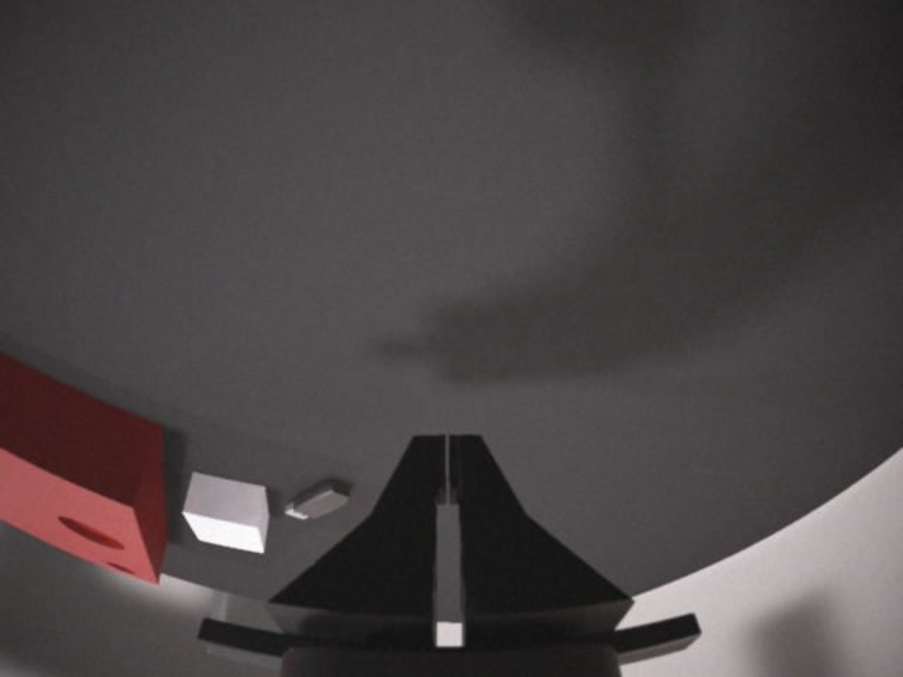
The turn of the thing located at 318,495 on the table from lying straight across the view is 44 degrees.
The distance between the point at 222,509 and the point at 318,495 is 5 cm.
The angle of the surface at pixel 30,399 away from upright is 0 degrees.
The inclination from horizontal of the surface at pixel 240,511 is 90 degrees.
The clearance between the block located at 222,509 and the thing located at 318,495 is 1 cm.
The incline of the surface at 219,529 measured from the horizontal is 1 degree.
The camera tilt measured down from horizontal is 45 degrees.
